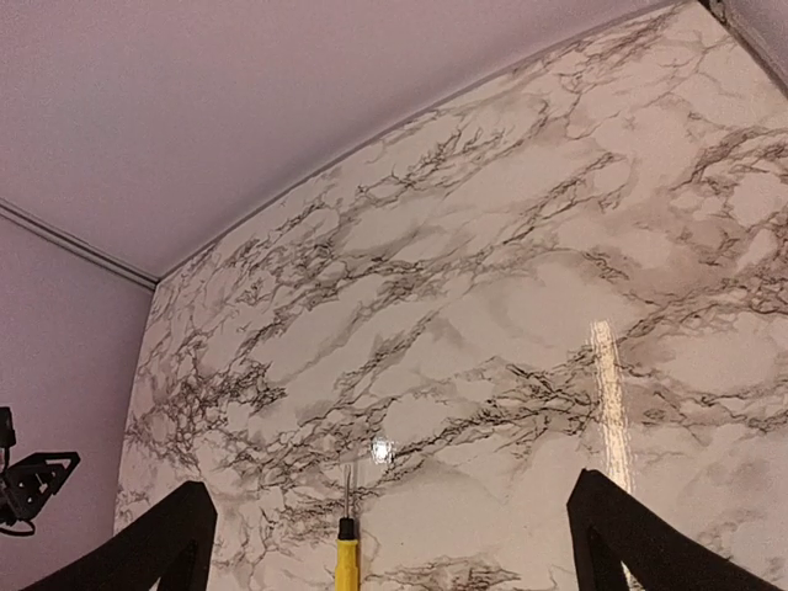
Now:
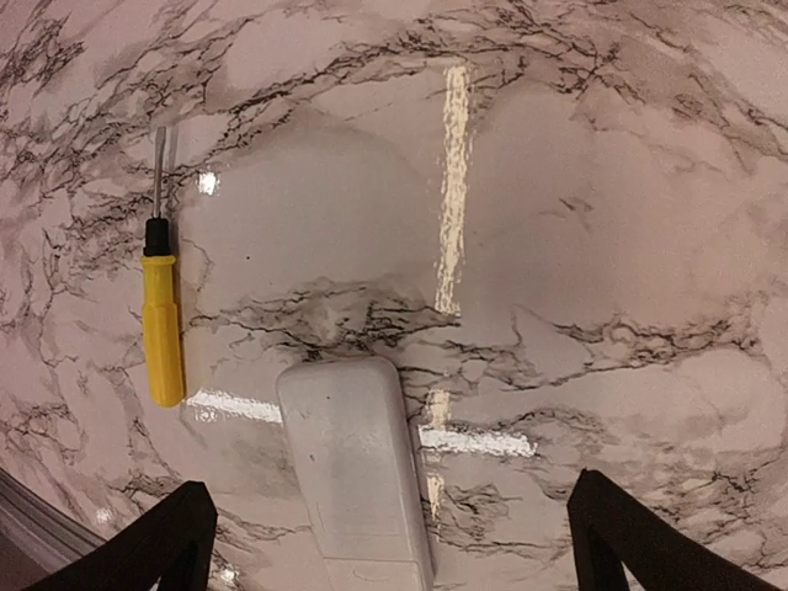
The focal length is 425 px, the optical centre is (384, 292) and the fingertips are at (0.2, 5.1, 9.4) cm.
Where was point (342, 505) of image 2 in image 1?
out of view
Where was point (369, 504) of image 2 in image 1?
out of view
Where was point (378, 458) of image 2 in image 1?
out of view
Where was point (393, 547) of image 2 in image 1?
out of view
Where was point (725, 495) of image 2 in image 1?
out of view
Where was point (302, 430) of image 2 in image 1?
out of view
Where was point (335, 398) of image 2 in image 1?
out of view
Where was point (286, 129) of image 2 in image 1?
[421, 472]
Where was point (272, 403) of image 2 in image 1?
out of view
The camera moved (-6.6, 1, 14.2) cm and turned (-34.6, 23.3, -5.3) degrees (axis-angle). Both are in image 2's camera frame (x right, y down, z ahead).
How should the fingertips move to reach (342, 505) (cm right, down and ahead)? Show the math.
In image 1: out of view, so can't triangulate
Depth by eye ≈ 17.6 cm
Right of the camera ≈ -1.9 cm
Down from the camera ≈ 9.7 cm
Offset = (right, down, depth) - fingertips = (-1.9, 9.7, 17.6) - (0.2, 5.1, 9.4) = (-2.1, 4.6, 8.2) cm
Between the fingers? no
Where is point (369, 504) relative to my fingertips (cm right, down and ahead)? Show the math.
In image 1: out of view, so can't triangulate
Depth by eye ≈ 17.3 cm
Right of the camera ≈ -0.6 cm
Down from the camera ≈ 9.4 cm
Offset = (right, down, depth) - fingertips = (-0.6, 9.4, 17.3) - (0.2, 5.1, 9.4) = (-0.8, 4.3, 7.9) cm
Between the fingers? no
